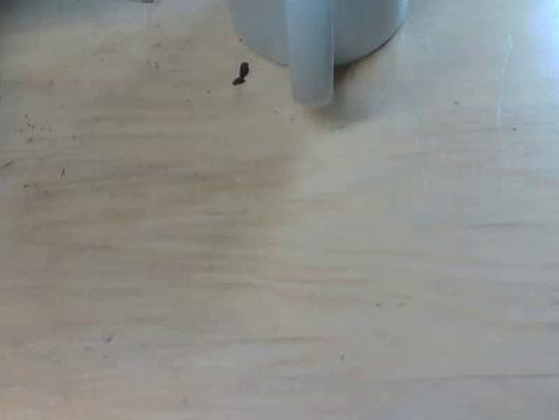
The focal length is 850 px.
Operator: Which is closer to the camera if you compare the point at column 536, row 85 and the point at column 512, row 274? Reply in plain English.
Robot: The point at column 536, row 85 and the point at column 512, row 274 differ in depth, and the closer of them is the point at column 512, row 274.
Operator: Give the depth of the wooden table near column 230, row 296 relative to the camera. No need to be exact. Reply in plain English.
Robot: The camera's distance to the wooden table near column 230, row 296 comes out to 0.32m.
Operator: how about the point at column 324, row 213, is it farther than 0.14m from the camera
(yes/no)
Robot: Yes
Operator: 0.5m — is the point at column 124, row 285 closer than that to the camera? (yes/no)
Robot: Yes
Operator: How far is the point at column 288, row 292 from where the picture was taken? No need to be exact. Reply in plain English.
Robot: In camera coordinates, the point at column 288, row 292 has a depth of 0.32m.
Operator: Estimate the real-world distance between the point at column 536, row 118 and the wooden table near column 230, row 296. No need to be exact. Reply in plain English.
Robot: The real-world distance between the point at column 536, row 118 and the wooden table near column 230, row 296 is approximately 0.14m.
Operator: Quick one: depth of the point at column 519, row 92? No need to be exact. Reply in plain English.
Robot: The point at column 519, row 92 lies at roughly 0.36m from the camera.
